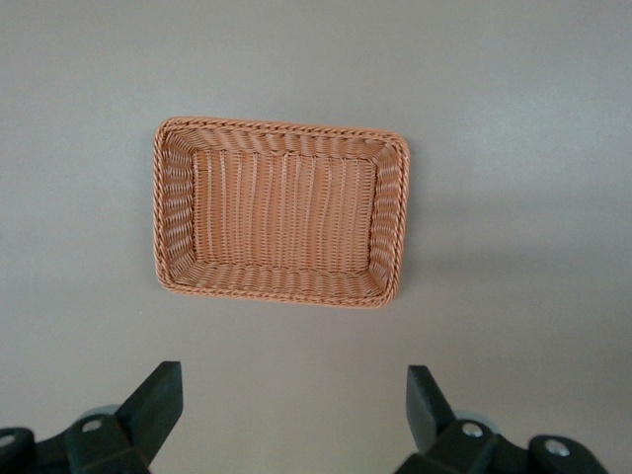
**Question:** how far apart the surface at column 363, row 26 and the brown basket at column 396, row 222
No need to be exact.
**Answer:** 28 cm

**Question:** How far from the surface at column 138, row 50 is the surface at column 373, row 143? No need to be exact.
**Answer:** 37 cm

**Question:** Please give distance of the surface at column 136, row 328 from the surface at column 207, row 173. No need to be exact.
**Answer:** 28 cm

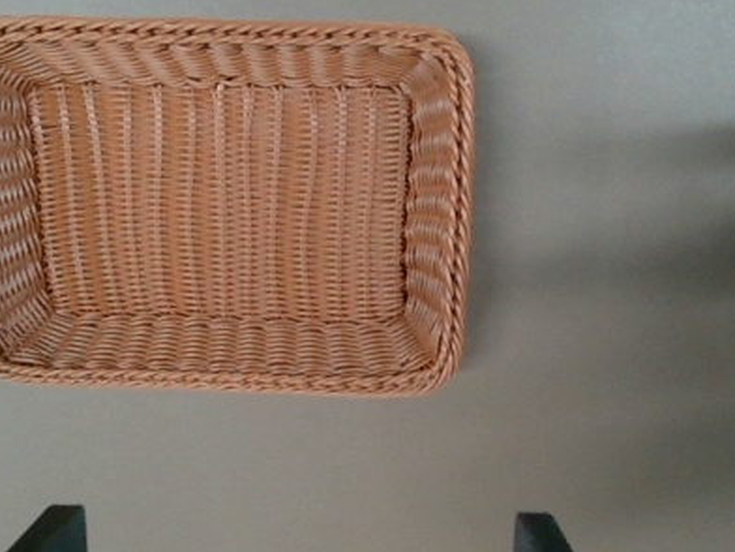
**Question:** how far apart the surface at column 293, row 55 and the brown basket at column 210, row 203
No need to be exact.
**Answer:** 13 cm

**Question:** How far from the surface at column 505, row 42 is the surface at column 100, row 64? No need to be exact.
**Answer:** 28 cm

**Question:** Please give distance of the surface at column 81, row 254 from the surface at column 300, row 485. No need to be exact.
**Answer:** 25 cm

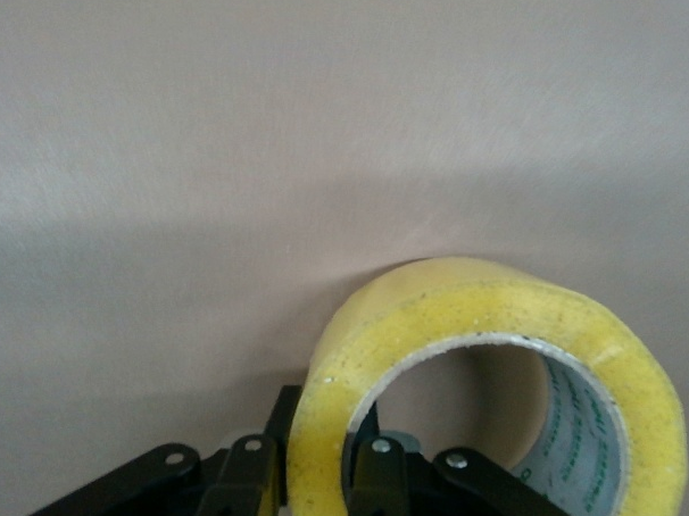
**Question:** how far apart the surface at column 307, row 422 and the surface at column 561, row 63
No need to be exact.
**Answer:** 16 cm

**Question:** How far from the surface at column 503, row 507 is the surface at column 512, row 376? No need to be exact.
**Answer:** 9 cm

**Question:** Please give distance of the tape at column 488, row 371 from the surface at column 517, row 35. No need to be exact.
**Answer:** 13 cm

